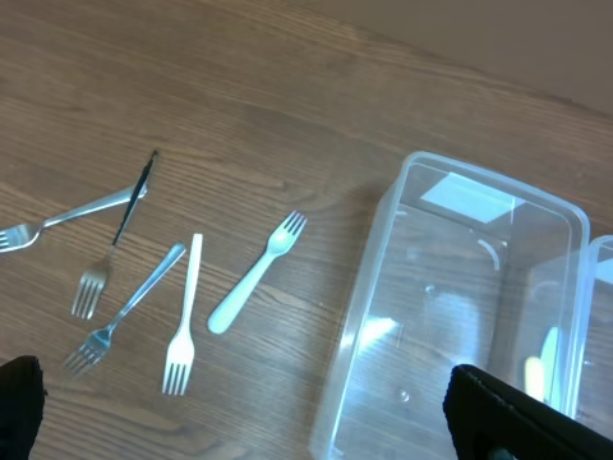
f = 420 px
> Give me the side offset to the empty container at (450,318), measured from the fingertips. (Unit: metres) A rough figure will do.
right 0.22 metres
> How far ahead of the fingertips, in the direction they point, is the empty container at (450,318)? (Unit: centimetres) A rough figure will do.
30 centimetres
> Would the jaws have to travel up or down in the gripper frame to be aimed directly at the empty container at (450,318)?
down
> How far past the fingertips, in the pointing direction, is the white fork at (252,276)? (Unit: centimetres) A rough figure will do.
31 centimetres
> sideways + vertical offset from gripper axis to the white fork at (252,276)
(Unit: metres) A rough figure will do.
right 0.01 metres, down 0.17 metres
